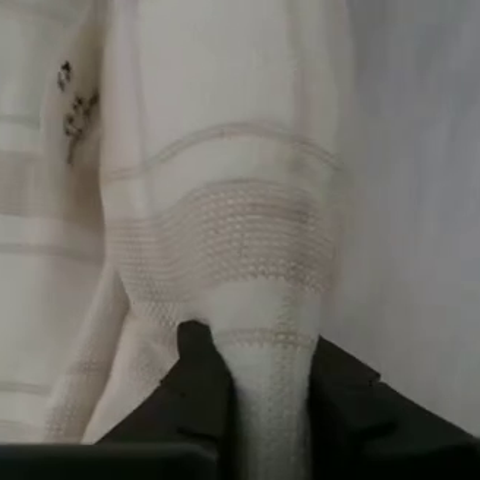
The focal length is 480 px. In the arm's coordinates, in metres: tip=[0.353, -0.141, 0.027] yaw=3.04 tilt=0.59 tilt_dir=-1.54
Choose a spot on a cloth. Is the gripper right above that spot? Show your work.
Cloth: pixel (171, 155)
Where the gripper would land: (251, 359)
Gap right in the image ≈ -0.018 m
Gap up in the image ≈ 0.044 m
Image right, in the arm's axes = (cos(yaw), sin(yaw)) = (cos(3.04), sin(3.04)) = (-0.995, 0.101)
Image up, in the arm's axes = (-sin(yaw), cos(yaw)) = (-0.101, -0.995)
Move = gap right × image right + gap up × image up = -0.018 × (-0.995, 0.101) + 0.044 × (-0.101, -0.995) = (0.013, -0.046) m
New position = tip + move = (0.353, -0.141) + (0.013, -0.046) = (0.366, -0.187) m
Length of the move = √(0.013² + (-0.046)²) = 0.048 m
Lined up (within 0.02 m)? 0.048 ≥ 0.02, so no
